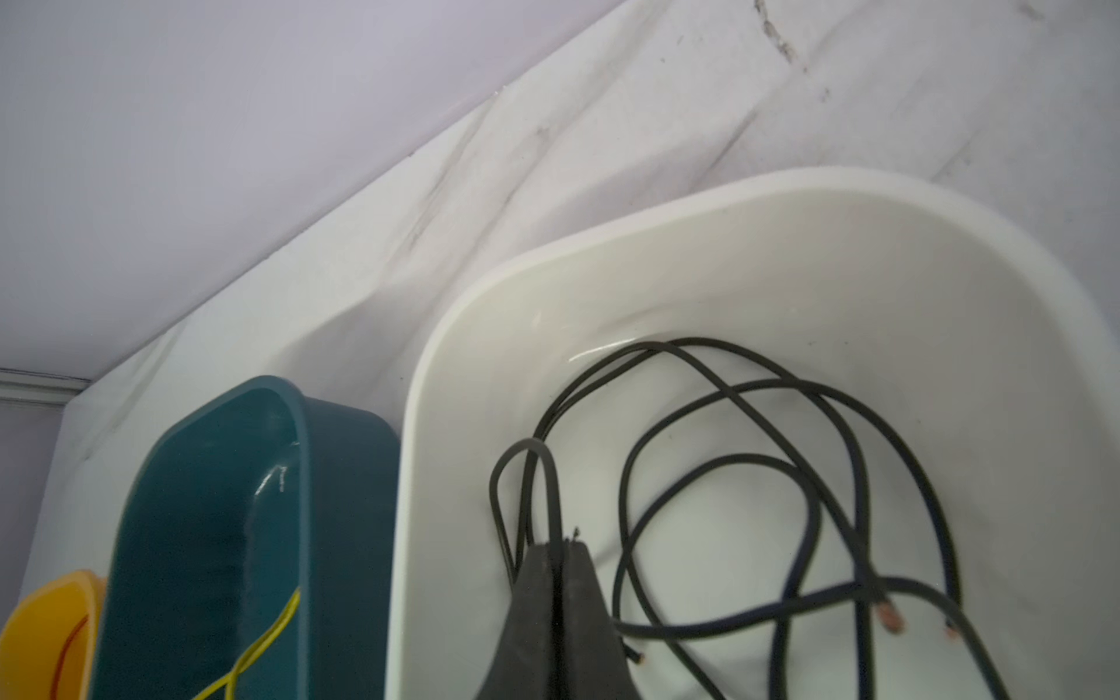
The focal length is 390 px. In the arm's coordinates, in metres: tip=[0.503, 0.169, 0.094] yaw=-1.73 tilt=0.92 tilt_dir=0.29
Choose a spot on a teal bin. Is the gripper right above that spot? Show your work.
Teal bin: pixel (262, 499)
Where the gripper would land: (635, 532)
Offset right in the picture ≈ -0.240 m
Offset up in the picture ≈ 0.009 m
Picture right, in the arm's axes = (cos(yaw), sin(yaw)) = (cos(-1.73), sin(-1.73)) = (-0.159, -0.987)
Picture up, in the arm's axes = (-sin(yaw), cos(yaw)) = (0.987, -0.159)
Move = offset right × picture right + offset up × picture up = -0.240 × (-0.159, -0.987) + 0.009 × (0.987, -0.159) = (0.047, 0.235) m
Goal = tip + move = (0.503, 0.169) + (0.047, 0.235) = (0.550, 0.404) m
Distance to move = √(0.047² + 0.235²) = 0.240 m
Lined up (within 0.02 m)? 0.240 ≥ 0.02, so no
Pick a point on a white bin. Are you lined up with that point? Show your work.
White bin: pixel (966, 373)
Where the gripper would land: (635, 532)
Offset right in the picture ≈ 0.095 m
Offset up in the picture ≈ 0.040 m
Picture right, in the arm's axes = (cos(yaw), sin(yaw)) = (cos(-1.73), sin(-1.73)) = (-0.159, -0.987)
Picture up, in the arm's axes = (-sin(yaw), cos(yaw)) = (0.987, -0.159)
Move = offset right × picture right + offset up × picture up = 0.095 × (-0.159, -0.987) + 0.040 × (0.987, -0.159) = (0.024, -0.100) m
Goal = tip + move = (0.503, 0.169) + (0.024, -0.100) = (0.527, 0.069) m
Distance to move = √(0.024² + (-0.100)²) = 0.103 m
Lined up (within 0.02 m)? 0.103 ≥ 0.02, so no
